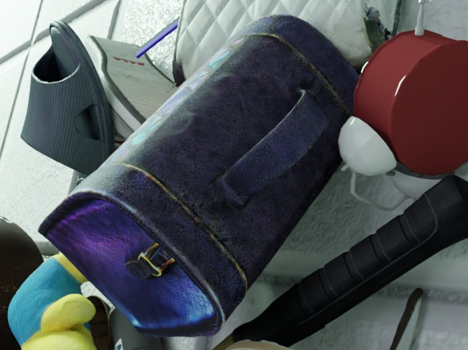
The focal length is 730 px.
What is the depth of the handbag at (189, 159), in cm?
51.4
